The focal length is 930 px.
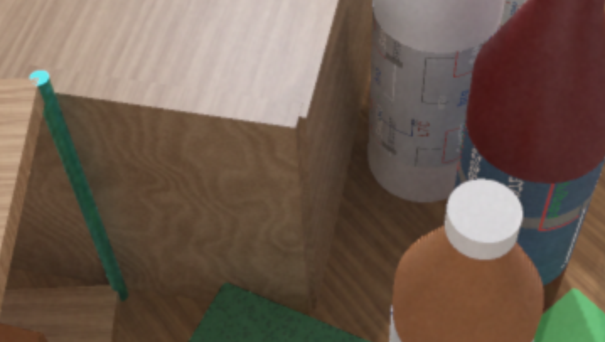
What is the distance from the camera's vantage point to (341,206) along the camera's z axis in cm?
63.5

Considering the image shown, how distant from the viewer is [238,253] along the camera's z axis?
0.539 metres

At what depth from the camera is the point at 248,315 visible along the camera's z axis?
554 millimetres

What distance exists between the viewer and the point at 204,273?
1.864ft

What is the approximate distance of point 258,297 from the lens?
561 mm

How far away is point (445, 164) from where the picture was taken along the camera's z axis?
0.600 m

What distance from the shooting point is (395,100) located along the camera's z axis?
560 mm

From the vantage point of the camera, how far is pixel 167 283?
589 mm

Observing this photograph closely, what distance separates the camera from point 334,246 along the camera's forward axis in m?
0.617
